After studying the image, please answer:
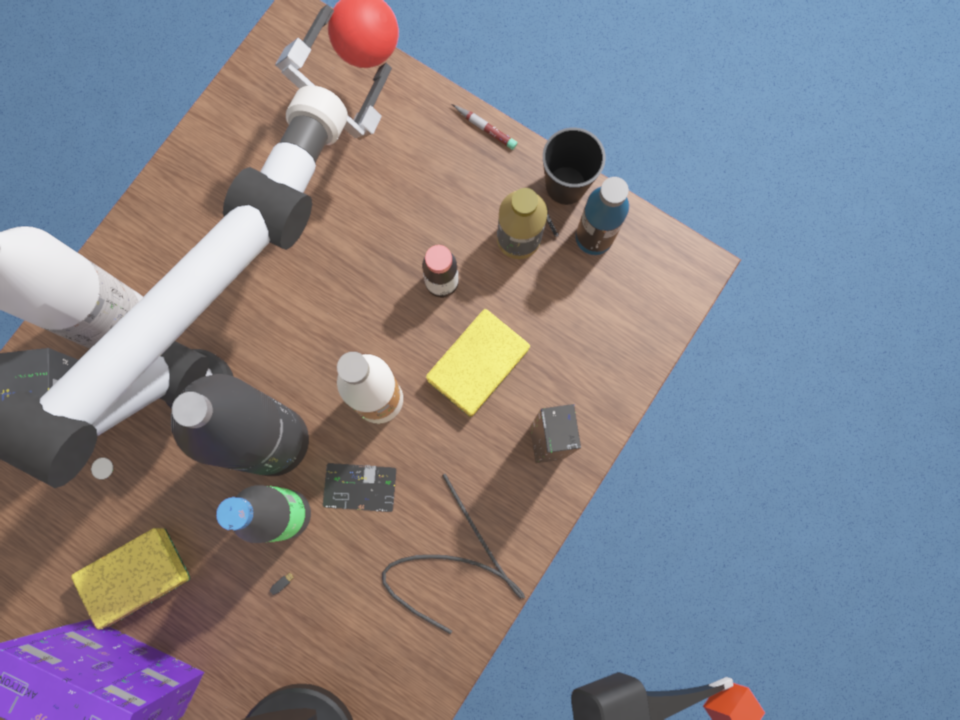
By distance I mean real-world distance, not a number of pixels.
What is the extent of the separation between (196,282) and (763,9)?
153.7cm

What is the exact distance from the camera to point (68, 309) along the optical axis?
0.870 m

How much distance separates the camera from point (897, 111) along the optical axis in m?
1.808

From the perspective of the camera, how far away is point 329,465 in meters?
1.033

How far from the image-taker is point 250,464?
2.826 ft

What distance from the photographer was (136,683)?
858 millimetres

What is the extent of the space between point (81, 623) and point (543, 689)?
908mm

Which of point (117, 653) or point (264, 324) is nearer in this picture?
point (117, 653)

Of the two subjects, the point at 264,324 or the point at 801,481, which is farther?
the point at 801,481

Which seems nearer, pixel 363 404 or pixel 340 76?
pixel 363 404

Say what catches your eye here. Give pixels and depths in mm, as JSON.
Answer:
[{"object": "coin", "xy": [102, 468], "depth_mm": 1029}, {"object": "block", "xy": [734, 705], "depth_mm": 804}]

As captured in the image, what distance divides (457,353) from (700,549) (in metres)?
0.848

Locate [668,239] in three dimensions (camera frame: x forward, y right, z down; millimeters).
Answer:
(1089, 244, -156)

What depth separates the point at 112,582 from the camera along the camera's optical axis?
97.1cm

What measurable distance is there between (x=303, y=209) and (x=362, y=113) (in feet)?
0.564

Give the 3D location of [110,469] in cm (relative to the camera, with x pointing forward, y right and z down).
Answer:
(102.9, -45.1, 13.4)

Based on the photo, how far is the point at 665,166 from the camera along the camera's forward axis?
1.781m

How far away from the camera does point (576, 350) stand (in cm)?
106.2
